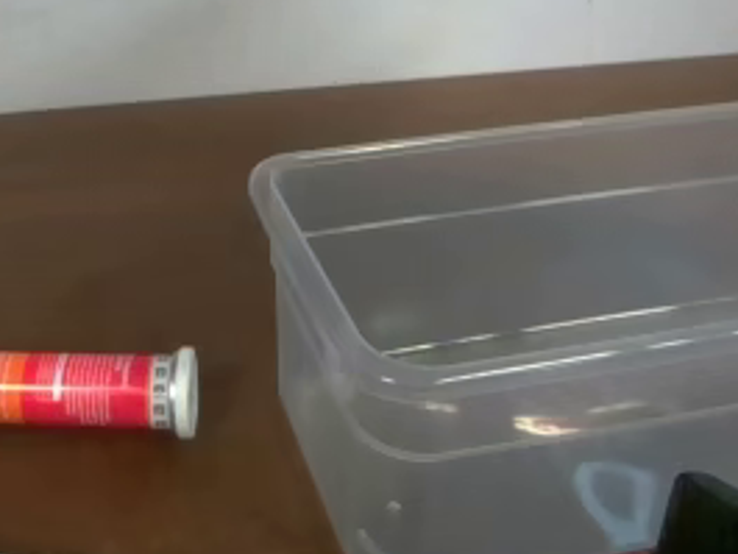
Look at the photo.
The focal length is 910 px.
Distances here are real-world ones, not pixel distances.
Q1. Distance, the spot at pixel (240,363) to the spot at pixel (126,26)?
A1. 30.3cm

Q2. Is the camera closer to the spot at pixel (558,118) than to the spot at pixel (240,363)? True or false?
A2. false

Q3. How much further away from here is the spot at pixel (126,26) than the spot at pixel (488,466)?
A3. 31.3cm

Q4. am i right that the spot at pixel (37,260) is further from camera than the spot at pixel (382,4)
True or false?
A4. false

